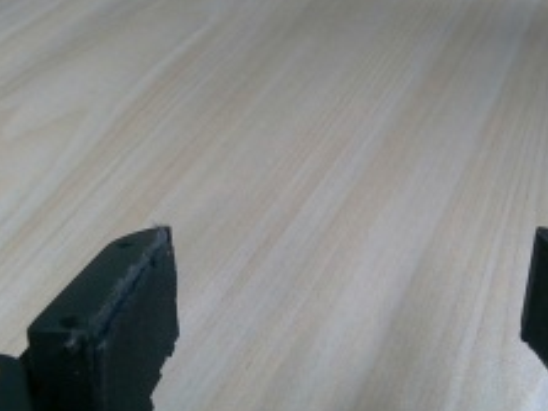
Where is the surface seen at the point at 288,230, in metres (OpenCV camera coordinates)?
(0.005, 0.008, 0.170)

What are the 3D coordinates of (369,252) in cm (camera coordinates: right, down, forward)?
(3.0, 1.5, 16.5)

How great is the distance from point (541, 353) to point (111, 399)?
7.2 cm

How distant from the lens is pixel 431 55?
224 mm

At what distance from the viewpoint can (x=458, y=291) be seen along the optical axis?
157mm

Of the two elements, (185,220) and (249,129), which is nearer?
(185,220)

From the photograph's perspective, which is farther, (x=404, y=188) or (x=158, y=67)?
(x=158, y=67)

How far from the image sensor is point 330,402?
13.7 cm

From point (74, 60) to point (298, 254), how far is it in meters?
0.124

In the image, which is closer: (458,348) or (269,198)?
(458,348)

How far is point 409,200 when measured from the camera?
0.583ft

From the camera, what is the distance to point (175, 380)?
0.462ft

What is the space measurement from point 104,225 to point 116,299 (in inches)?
4.01

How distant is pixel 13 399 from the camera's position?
62 mm

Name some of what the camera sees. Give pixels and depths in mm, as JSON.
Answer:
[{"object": "table", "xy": [337, 119], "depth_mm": 200}]

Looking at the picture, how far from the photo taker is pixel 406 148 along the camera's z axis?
0.629ft

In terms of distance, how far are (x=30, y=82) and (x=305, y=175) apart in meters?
0.112

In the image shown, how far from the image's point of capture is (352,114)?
0.663 ft
